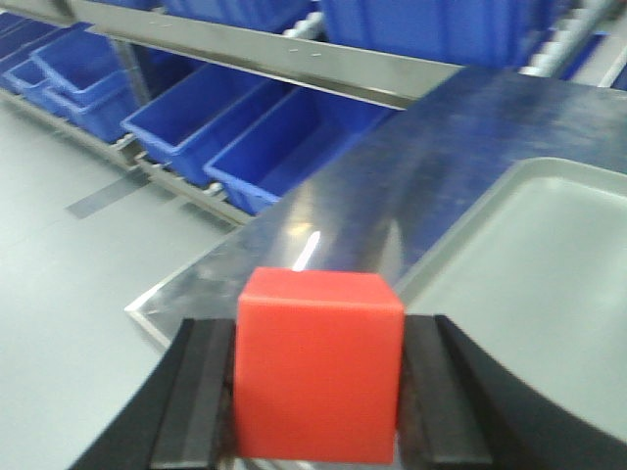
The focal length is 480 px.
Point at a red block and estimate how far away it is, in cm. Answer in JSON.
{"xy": [318, 387], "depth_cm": 10.0}
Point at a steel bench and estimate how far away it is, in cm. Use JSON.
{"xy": [392, 206], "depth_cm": 45.0}
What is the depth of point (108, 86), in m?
1.658
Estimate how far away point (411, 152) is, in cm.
51.4
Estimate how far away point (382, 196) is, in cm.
46.4
